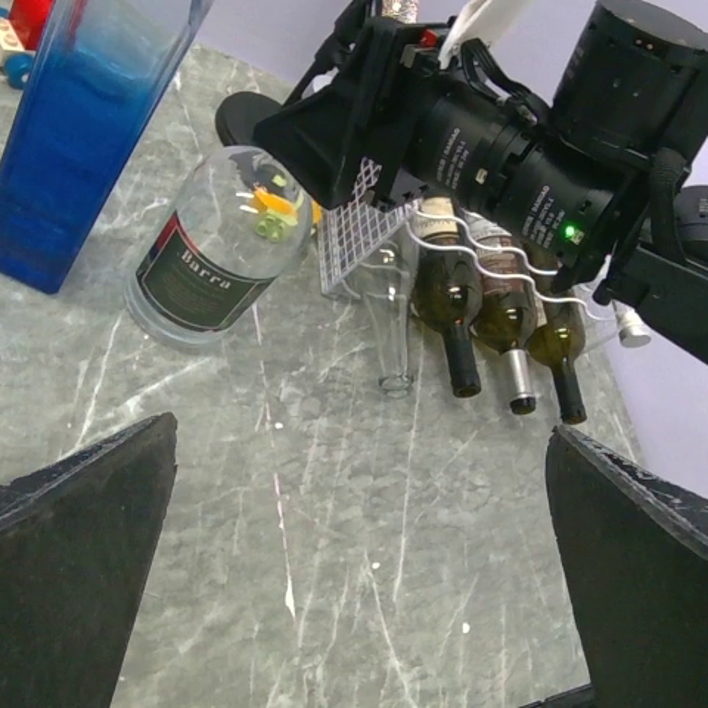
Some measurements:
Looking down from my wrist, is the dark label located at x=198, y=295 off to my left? Yes.
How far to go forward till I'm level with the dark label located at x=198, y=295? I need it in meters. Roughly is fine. Around 0.24 meters forward.
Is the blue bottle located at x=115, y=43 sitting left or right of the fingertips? Left, I think.
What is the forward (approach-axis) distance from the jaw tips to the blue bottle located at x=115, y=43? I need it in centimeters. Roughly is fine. I'd say 23 centimeters.
